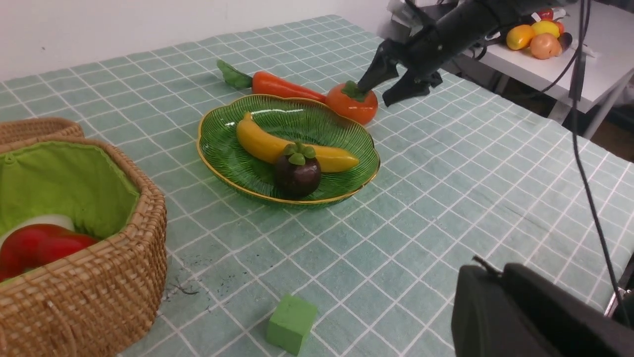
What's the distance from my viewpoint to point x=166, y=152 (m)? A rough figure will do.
0.62
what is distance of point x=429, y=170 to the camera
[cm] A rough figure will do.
70
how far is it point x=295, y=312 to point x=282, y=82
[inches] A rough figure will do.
17
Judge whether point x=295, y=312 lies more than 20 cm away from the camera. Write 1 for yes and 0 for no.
1
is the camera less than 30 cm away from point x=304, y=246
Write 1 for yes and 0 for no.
0
